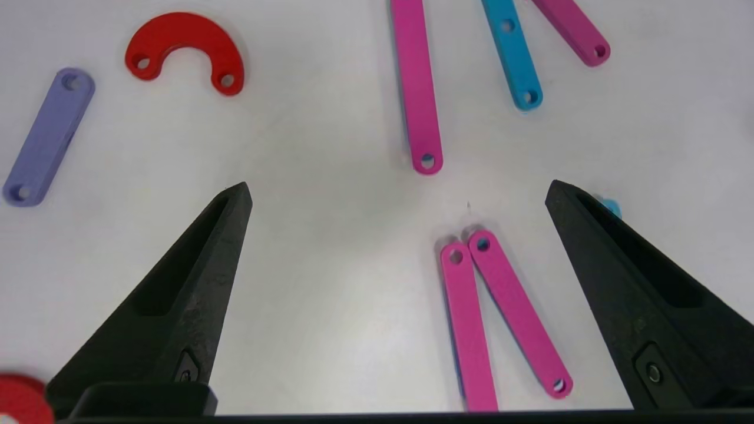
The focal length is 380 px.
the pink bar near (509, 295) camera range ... 9.9 inches.
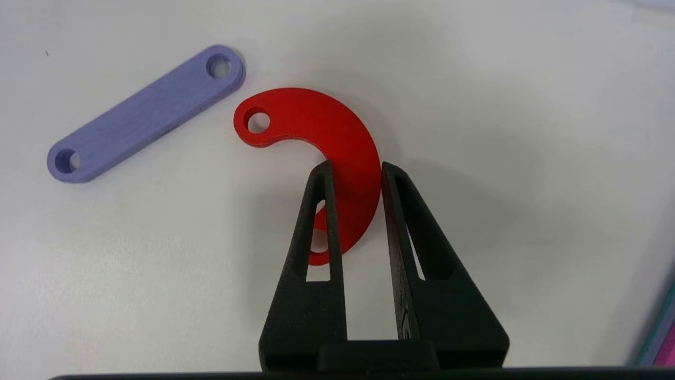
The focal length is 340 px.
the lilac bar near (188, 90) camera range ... 5.4 inches.
